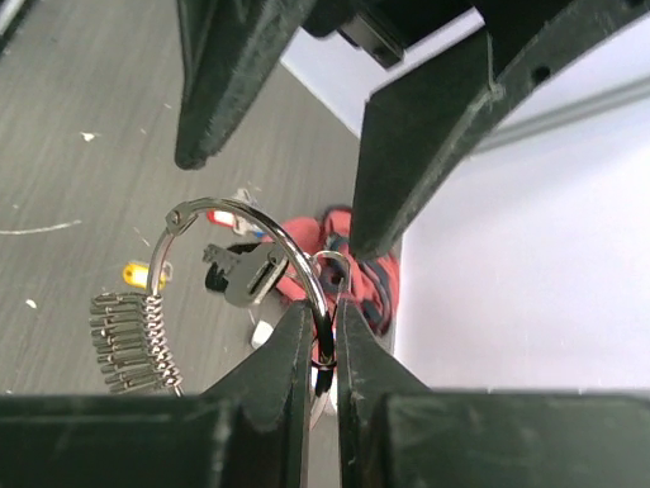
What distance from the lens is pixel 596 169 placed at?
0.830 m

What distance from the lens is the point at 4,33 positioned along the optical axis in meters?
0.496

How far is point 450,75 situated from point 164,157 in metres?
0.509

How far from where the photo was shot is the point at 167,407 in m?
0.034

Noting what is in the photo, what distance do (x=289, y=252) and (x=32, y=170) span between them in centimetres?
44.9

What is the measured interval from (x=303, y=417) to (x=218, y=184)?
23.75 inches

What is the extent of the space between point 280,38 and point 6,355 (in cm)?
44.2

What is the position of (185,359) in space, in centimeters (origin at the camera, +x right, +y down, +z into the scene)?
(-16.0, 13.3, 57.2)

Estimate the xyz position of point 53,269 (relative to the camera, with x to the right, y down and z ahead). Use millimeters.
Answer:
(-263, 25, 483)

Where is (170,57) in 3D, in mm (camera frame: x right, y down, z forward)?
(-201, -243, 653)

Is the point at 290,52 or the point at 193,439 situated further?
the point at 290,52

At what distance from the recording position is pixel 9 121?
482 mm

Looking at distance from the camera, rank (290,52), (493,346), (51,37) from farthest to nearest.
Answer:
(290,52)
(493,346)
(51,37)

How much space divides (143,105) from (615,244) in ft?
2.304

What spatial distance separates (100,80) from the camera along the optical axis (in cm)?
56.7

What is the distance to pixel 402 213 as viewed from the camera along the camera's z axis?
0.157 metres

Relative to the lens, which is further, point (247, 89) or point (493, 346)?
point (493, 346)

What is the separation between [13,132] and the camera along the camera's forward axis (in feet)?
1.581

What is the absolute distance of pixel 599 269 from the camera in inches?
29.65

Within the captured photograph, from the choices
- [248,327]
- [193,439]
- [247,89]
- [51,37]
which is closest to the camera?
[193,439]

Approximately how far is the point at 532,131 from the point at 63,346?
2.770 feet

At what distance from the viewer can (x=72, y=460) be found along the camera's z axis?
3.2 cm

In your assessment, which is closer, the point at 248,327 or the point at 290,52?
the point at 248,327
